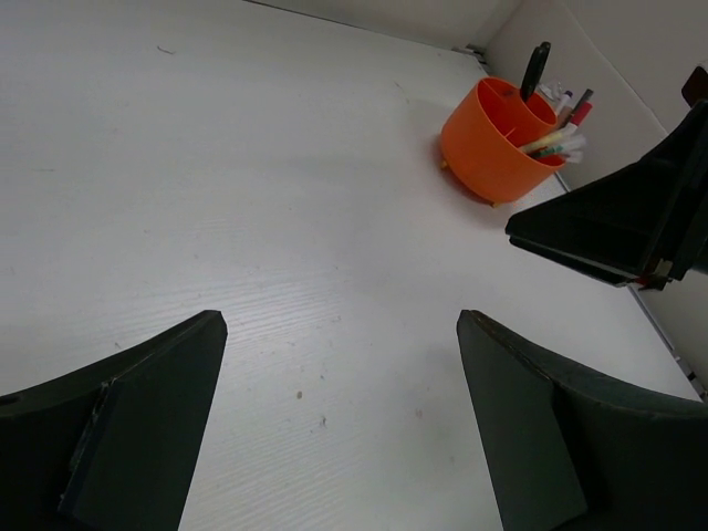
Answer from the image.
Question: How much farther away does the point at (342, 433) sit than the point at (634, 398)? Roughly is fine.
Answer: 26cm

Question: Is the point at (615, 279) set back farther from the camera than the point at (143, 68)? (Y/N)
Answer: N

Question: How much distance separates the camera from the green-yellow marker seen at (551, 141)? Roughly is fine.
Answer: 52cm

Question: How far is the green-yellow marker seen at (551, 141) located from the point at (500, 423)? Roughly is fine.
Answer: 50cm

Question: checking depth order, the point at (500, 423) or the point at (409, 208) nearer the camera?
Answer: the point at (500, 423)

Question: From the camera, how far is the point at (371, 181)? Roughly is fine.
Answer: 49cm

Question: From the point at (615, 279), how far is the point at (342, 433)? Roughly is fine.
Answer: 22cm

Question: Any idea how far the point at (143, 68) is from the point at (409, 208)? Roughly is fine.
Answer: 31cm

